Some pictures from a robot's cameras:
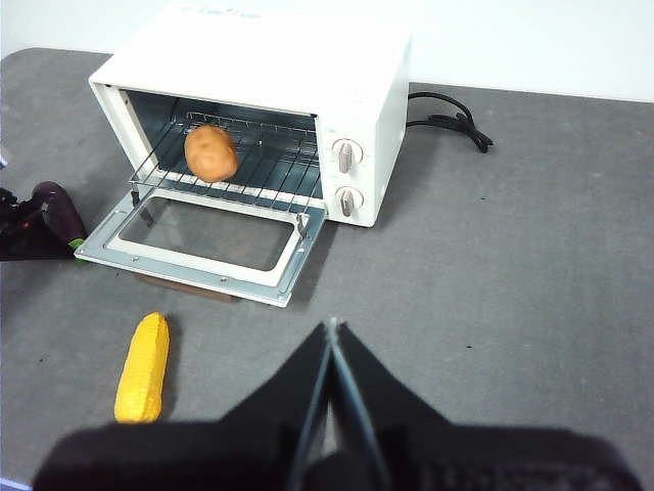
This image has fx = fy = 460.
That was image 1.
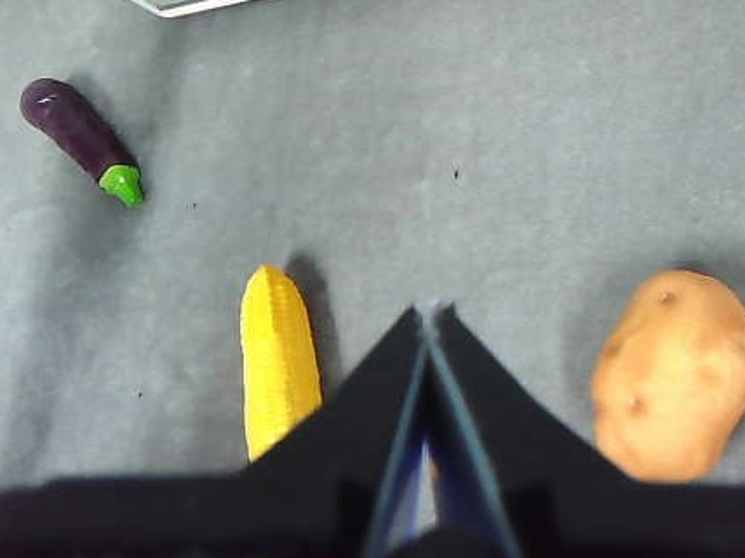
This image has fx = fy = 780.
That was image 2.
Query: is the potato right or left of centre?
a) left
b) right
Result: b)
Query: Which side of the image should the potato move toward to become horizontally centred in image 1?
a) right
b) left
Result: a)
